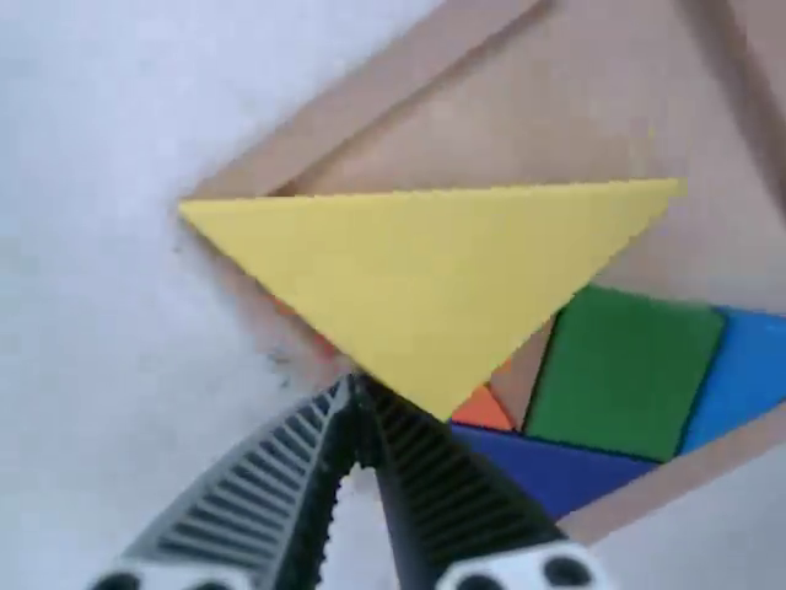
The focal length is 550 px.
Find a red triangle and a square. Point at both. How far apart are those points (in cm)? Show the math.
Red triangle: pixel (482, 411), depth ≈ 13.4 cm
Square: pixel (629, 357), depth ≈ 12.8 cm
Offset across the image ≈ 3.6 cm
Depth offset = 13.4 − 12.8 = 0.6 cm
Total distance = √(offset across the image² + depth offset²) = √(3.6² + 0.6²) = 3.6 cm
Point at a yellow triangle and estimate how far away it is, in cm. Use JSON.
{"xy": [426, 283], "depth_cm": 11.8}
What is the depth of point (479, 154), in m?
0.12
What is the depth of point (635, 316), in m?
0.13
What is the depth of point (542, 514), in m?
0.09
